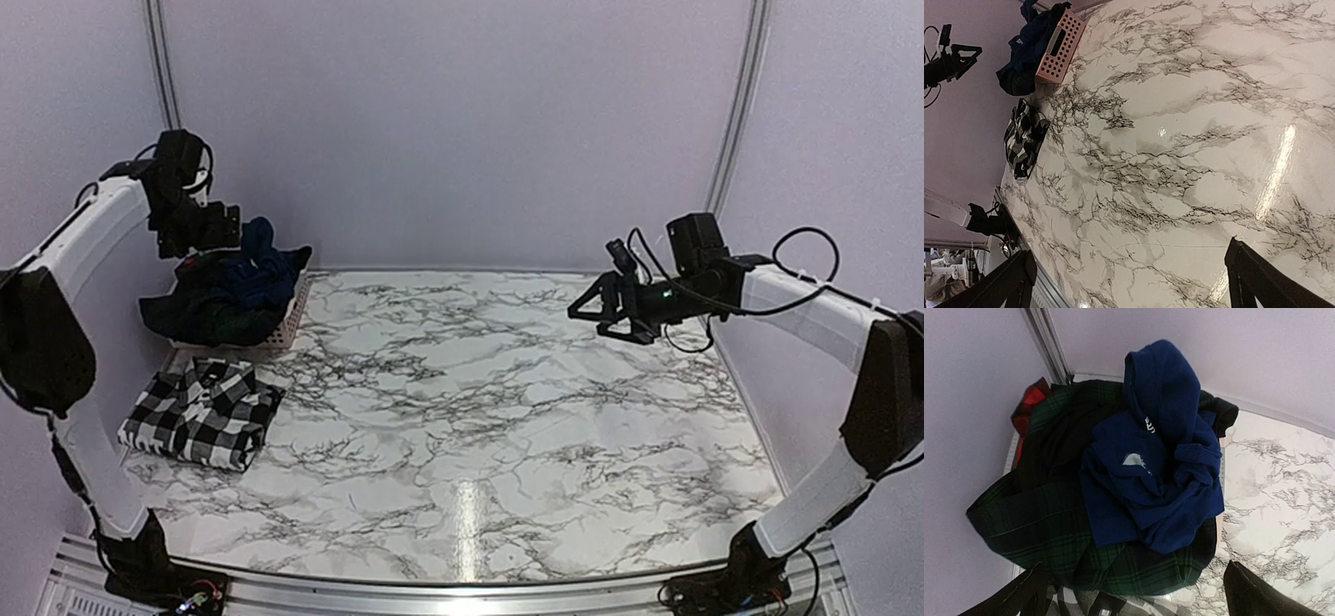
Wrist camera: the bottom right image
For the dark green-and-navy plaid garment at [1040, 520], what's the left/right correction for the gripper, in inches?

left 4.1 in

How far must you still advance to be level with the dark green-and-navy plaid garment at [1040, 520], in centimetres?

10.9 cm

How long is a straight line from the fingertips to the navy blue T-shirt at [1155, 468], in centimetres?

13.8 cm

